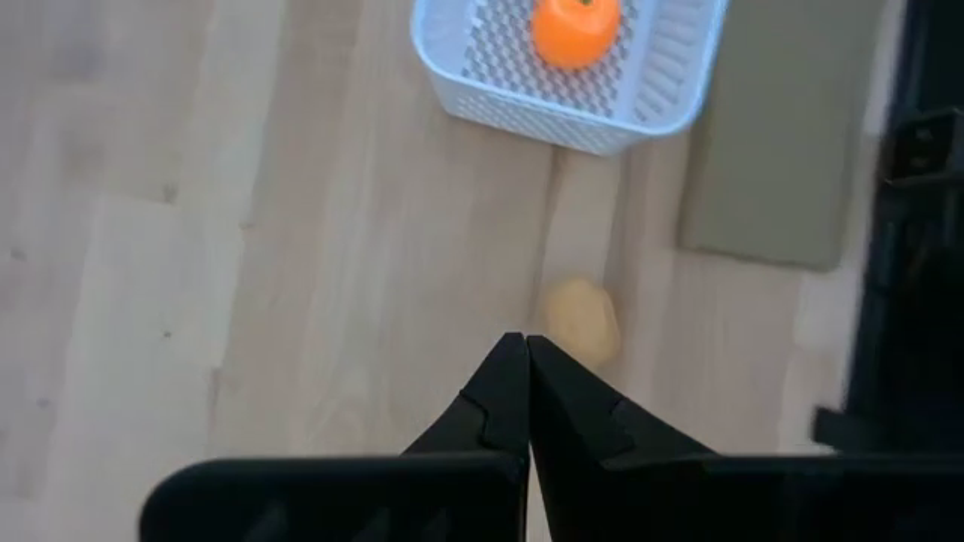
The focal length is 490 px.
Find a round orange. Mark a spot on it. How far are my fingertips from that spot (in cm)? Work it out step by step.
Where the fingertips would meet: at (531, 360), depth ~ 11.0 cm
Round orange: at (574, 23), depth ~ 28.3 cm
Ahead = object depth - fingertip depth = 28.3 - 11.0 = 17.3 cm
Right of the fingertips ~ 4.2 cm
Down from the fingertips ~ -16.6 cm
Straight-line distance = sqrt(ahead**2 + right**2 + down**2) = sqrt(17.3**2 + 4.2**2 + (-16.6)**2) = 24.3 cm
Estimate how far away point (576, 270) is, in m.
0.329
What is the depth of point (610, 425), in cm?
6.6
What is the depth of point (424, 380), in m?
0.320
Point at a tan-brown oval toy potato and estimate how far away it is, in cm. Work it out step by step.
Position in the image: (580, 315)
Edges: (551, 288), (616, 353)
Size in the image = sqrt((616 - 551)**2 + (353 - 288)**2) = 92 px
Real size ~ 5.7 cm
Depth = focal length * real size / size in the image = 490 * 5.7 / 92 = 30.4 cm
